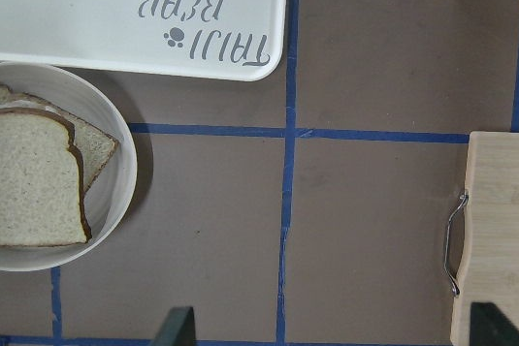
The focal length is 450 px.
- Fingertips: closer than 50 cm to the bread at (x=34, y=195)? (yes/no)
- yes
